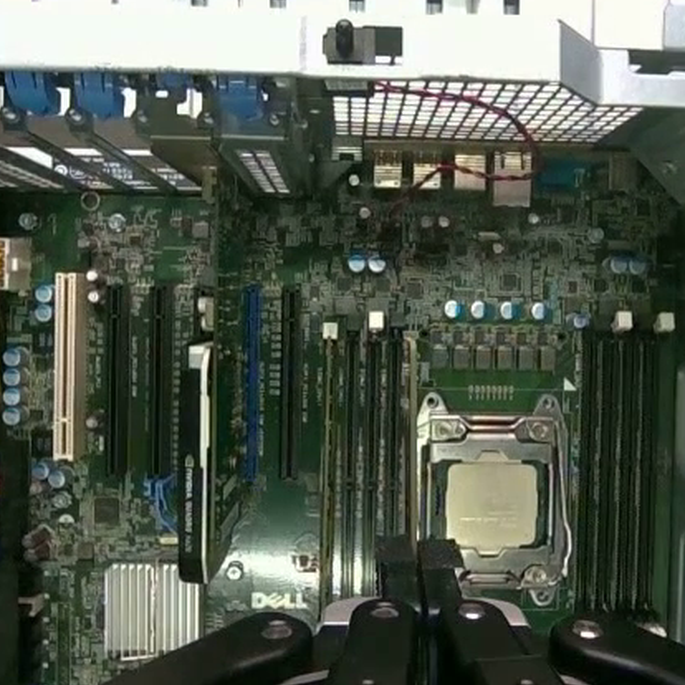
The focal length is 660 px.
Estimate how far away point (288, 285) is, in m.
0.310
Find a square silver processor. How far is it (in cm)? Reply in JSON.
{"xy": [492, 507], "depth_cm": 30.9}
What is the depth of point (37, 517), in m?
0.310
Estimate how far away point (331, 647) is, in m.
0.111
